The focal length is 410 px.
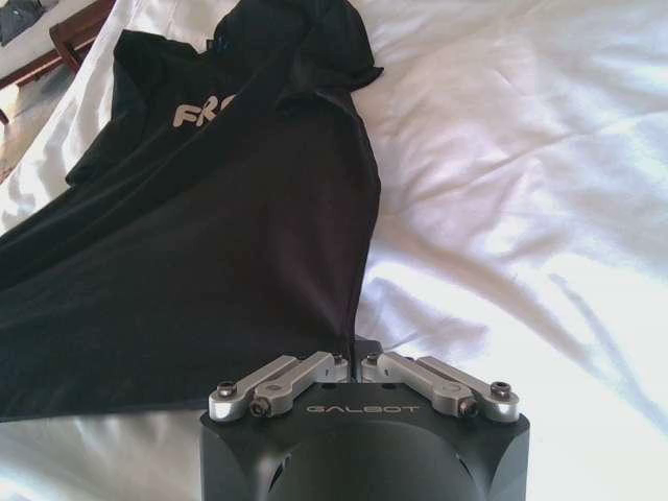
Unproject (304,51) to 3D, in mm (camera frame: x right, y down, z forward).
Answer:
(-31, -252, 508)

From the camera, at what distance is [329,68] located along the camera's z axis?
489 mm

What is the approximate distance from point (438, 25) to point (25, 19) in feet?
12.518

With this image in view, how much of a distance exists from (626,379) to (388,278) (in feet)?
0.527

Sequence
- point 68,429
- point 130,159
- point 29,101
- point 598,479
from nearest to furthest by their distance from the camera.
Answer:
point 598,479, point 68,429, point 130,159, point 29,101

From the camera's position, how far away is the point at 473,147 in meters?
0.343

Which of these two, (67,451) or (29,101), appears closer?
(67,451)

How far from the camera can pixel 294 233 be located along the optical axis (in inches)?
14.42

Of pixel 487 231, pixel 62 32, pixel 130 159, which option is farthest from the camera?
pixel 62 32

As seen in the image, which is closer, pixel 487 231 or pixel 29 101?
pixel 487 231

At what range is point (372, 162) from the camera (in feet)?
1.264

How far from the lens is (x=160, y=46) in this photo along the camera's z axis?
64.7 centimetres

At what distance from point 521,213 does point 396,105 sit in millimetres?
186

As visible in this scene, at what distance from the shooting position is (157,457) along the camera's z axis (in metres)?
0.302

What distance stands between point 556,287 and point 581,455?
0.097 metres

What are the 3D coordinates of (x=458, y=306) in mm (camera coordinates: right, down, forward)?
(90, 37, 285)

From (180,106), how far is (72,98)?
1.371ft

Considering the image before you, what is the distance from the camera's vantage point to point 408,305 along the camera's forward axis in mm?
302

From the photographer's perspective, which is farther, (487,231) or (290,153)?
(290,153)

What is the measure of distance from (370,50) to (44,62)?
344.2cm

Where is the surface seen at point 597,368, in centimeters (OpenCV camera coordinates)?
(15.5, 6.7, 23.3)

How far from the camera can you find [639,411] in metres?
0.219

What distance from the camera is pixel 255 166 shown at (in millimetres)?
450
